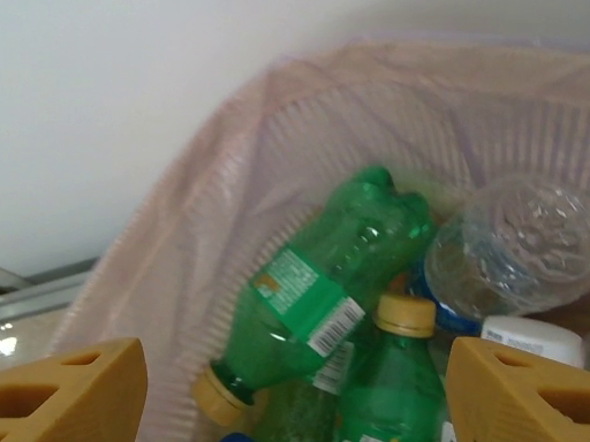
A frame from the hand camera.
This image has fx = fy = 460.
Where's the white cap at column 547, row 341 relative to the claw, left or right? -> right
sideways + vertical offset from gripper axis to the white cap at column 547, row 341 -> 10 cm right, 6 cm down
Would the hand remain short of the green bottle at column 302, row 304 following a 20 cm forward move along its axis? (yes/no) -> no
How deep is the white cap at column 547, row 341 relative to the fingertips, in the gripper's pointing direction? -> roughly 7 cm
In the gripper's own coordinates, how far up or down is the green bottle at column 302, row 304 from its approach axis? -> 8 cm down
